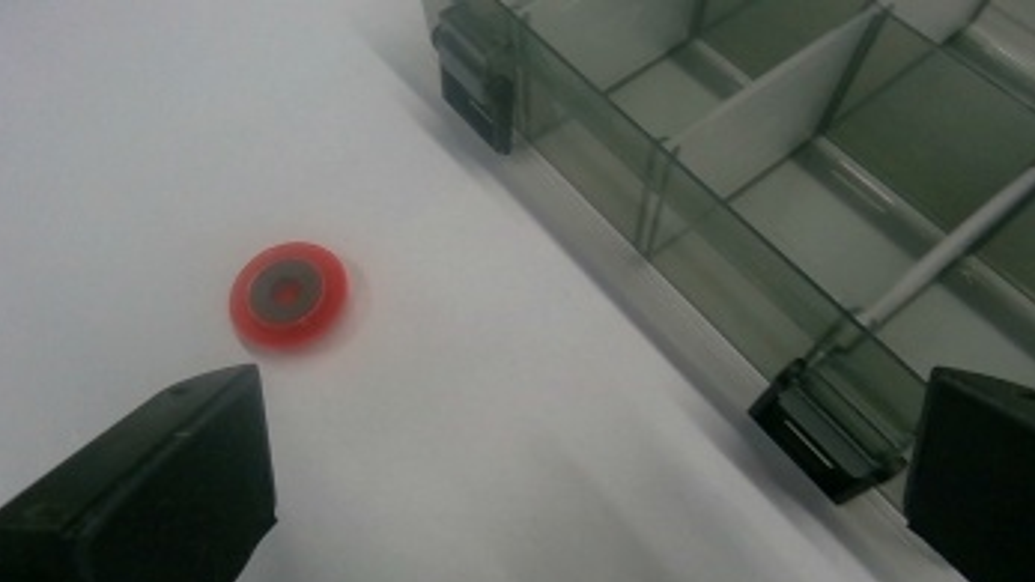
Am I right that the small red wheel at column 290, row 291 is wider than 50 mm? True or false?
false
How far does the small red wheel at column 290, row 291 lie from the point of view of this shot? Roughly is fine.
158 mm
